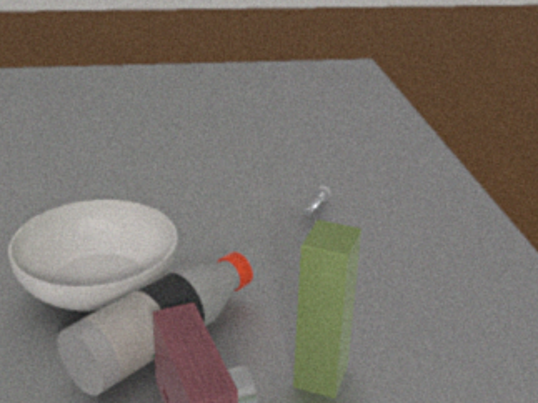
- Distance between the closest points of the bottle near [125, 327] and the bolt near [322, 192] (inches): 5 inches
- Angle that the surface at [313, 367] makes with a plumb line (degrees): 0 degrees
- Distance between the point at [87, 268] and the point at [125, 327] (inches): 6 inches
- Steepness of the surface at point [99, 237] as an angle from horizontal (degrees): 43 degrees
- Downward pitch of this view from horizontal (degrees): 30 degrees
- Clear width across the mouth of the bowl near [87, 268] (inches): 5 inches
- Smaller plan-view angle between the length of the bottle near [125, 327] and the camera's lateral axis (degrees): 48 degrees
